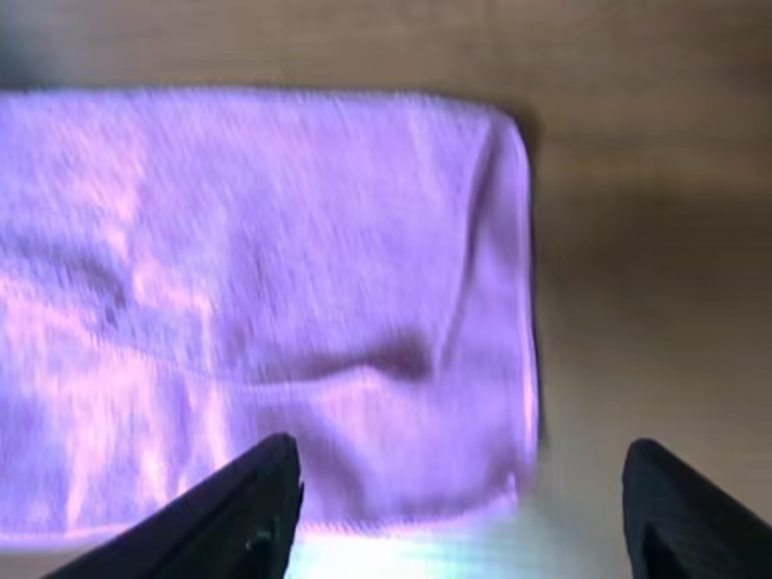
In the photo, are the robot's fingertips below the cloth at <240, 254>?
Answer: Yes.
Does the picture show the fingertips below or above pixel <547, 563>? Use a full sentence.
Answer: In the picture, the fingertips are above pixel <547, 563>.
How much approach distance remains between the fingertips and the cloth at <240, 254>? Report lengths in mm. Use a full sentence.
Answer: In the gripper's forward direction, the gap from the tips to the cloth at <240, 254> measures 127 millimetres.
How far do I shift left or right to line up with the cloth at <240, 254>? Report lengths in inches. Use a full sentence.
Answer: Compared with the fingertips, the cloth at <240, 254> sits off to the side by 3.5 inches to the left.
